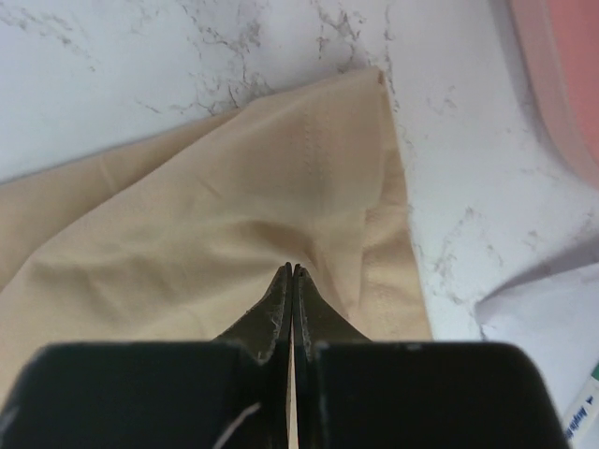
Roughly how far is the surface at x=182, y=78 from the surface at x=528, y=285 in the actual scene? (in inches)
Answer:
7.6
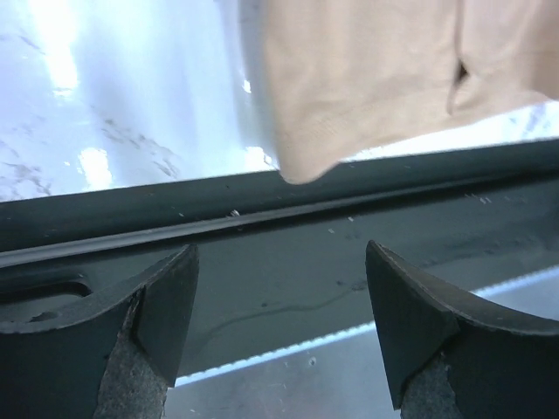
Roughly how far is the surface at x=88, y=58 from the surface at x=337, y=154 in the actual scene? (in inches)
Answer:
5.0
